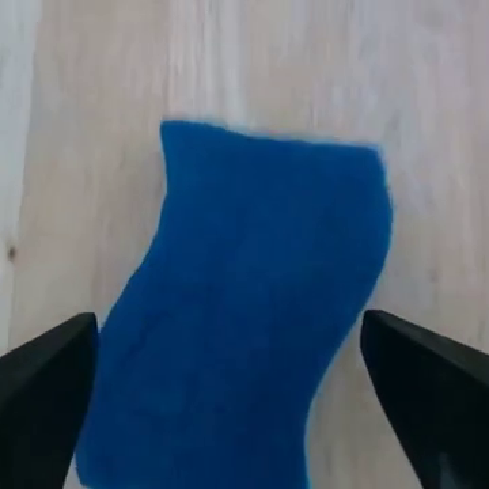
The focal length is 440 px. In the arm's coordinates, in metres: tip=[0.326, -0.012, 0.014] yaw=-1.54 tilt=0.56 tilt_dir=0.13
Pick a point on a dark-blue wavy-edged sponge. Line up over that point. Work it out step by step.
Dark-blue wavy-edged sponge: pixel (243, 306)
Spot straight below the gripper: (224, 328)
Offset right in the picture ~ 0.005 m
Offset up in the picture ~ 0.006 m
Picture right, in the arm's axes = (cos(yaw), sin(yaw)) = (cos(-1.54), sin(-1.54)) = (0.031, -1.000)
Picture up, in the arm's axes = (-sin(yaw), cos(yaw)) = (1.000, 0.031)
Move = offset right * picture right + offset up * picture up = 0.005 * (0.031, -1.000) + 0.006 * (1.000, 0.031) = (0.006, -0.005) m
Target = tip + move = (0.326, -0.012) + (0.006, -0.005) = (0.332, -0.017) m
Length of the move = sqrt(0.006**2 + (-0.005)**2) = 0.008 m
Lined up to begin with (within 0.02 m)? 0.008 < 0.02, so yes
